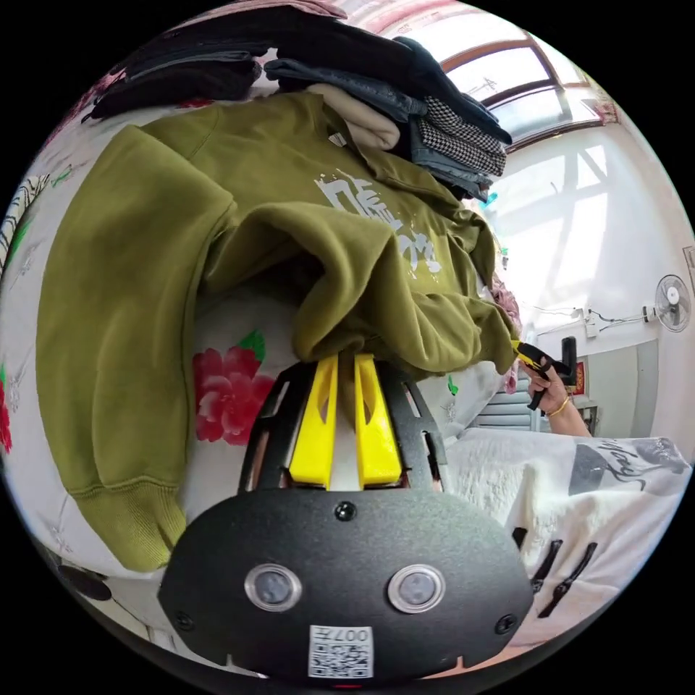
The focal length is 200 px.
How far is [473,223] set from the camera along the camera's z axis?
48.0cm

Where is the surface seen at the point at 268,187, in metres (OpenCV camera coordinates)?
(-0.079, -0.163, 0.151)

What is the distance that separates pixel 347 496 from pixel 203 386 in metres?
0.129

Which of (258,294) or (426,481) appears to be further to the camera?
(258,294)

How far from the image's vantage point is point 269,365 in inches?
6.11

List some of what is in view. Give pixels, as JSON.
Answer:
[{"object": "green sweatshirt", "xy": [182, 239]}, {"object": "ribbed cuff", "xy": [135, 525]}]

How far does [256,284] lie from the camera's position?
0.158m

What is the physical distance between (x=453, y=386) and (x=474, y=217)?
0.538m

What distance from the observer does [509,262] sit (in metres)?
1.237

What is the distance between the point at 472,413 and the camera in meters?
0.345

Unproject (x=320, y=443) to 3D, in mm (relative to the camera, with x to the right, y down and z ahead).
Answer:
(-11, 33, 70)

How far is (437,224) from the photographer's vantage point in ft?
1.156

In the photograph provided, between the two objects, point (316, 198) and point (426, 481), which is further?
point (316, 198)

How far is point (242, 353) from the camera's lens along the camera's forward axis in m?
0.144

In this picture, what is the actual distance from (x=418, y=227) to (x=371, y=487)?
393mm

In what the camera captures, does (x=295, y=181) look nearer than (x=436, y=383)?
Yes

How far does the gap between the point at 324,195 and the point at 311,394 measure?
239 millimetres

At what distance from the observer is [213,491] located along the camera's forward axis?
0.106 metres
